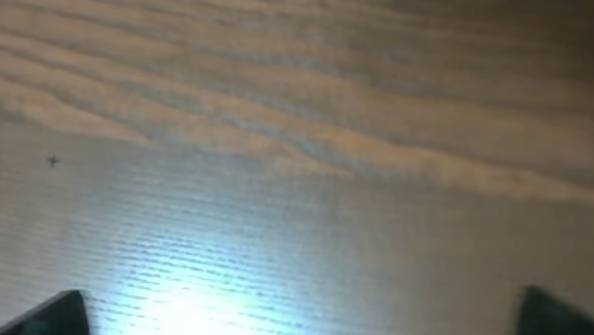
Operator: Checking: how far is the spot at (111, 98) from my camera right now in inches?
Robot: around 10.0 inches
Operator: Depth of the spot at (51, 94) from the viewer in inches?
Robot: around 10.1 inches
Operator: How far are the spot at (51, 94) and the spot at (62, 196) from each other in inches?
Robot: around 2.2 inches
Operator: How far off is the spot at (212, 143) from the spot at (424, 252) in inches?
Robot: around 4.9 inches
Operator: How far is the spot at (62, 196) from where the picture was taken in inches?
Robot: around 10.2 inches
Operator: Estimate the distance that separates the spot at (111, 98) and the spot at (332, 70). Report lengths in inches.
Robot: around 4.6 inches
